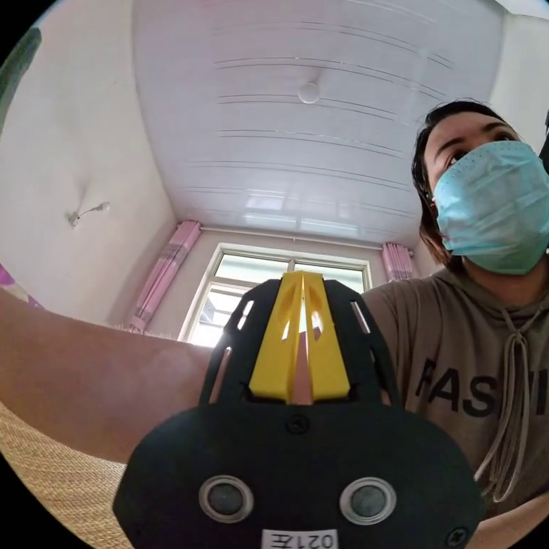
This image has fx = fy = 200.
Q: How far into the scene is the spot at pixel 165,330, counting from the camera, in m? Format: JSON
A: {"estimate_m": 2.223}
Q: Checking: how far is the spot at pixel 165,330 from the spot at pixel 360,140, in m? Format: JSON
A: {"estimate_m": 3.060}
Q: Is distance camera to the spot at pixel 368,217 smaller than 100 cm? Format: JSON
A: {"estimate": false}
